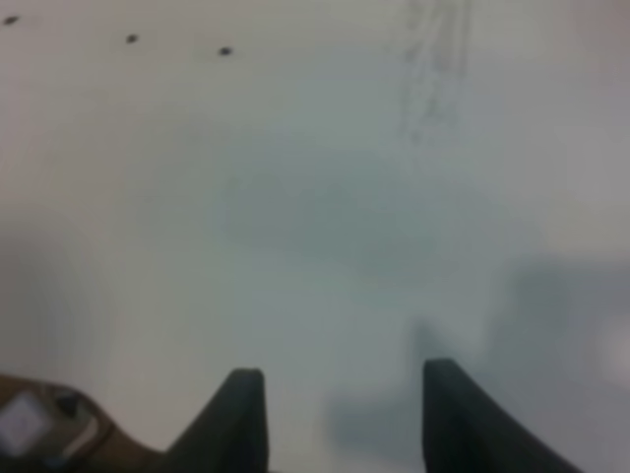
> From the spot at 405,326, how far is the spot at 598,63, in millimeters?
approx. 230 mm
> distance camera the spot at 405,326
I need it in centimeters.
approx. 34.7 cm
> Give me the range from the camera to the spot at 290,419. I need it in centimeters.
approx. 32.8 cm
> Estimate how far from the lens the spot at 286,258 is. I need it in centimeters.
approx. 36.1 cm
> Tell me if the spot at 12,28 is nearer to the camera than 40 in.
yes
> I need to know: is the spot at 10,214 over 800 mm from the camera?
no
